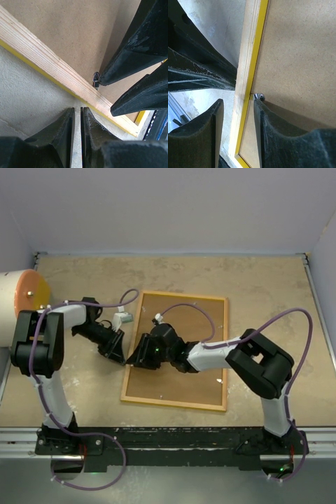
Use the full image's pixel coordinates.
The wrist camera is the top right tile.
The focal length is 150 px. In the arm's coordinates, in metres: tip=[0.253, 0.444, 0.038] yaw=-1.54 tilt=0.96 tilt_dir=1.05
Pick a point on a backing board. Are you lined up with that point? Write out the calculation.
Backing board: at (327, 52)
Where the gripper would land if lowered vertically: (247, 98)
Error right in the image ≈ 0.062 m
Error up in the image ≈ 0.058 m
Image right, in the arm's axes = (cos(yaw), sin(yaw)) = (cos(-1.54), sin(-1.54)) = (0.031, -1.000)
Image up, in the arm's axes = (-sin(yaw), cos(yaw)) = (1.000, 0.031)
Move = error right * image right + error up * image up = 0.062 * (0.031, -1.000) + 0.058 * (1.000, 0.031) = (0.060, -0.060) m
New position = tip + move = (0.253, 0.444) + (0.060, -0.060) = (0.313, 0.384) m
Distance to move = sqrt(0.060^2 + (-0.060)^2) = 0.085 m
Lined up (within 0.02 m)? 0.085 >= 0.02, so no
